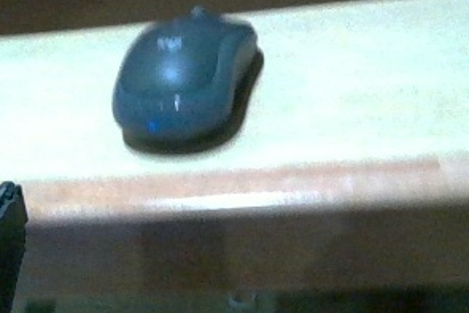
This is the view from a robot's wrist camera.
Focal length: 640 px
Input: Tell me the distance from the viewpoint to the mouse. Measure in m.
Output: 0.265 m.
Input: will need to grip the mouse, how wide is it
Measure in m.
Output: 0.054 m.
